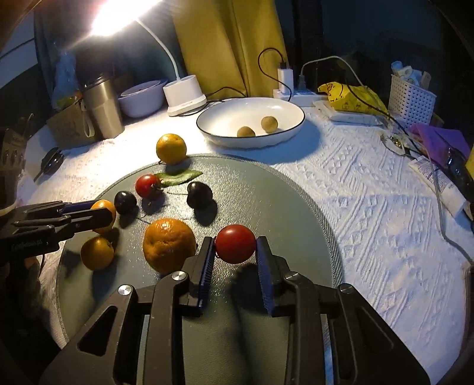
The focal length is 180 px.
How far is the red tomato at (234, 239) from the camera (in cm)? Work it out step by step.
True span ≈ 2.7 cm
Edge pixels: (233, 224), (237, 264)
Apparent span = √((237 - 233)² + (264 - 224)²) = 40 px
Depth = focal length × true span / apparent span = 180 × 2.7 / 40 = 12.2 cm
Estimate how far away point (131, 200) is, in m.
0.185
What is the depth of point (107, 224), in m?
0.146
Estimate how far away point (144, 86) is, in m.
0.448
